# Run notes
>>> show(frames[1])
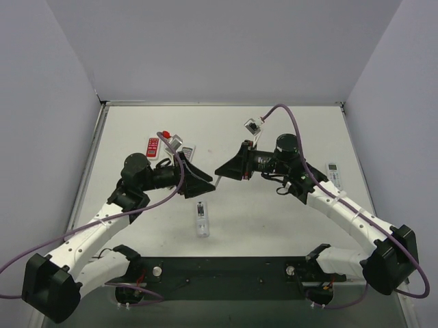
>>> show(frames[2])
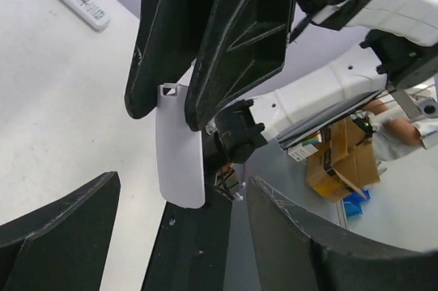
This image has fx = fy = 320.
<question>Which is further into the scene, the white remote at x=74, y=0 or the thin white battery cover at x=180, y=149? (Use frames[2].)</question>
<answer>white remote</answer>
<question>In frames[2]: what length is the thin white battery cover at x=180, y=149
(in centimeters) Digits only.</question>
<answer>6.1</answer>
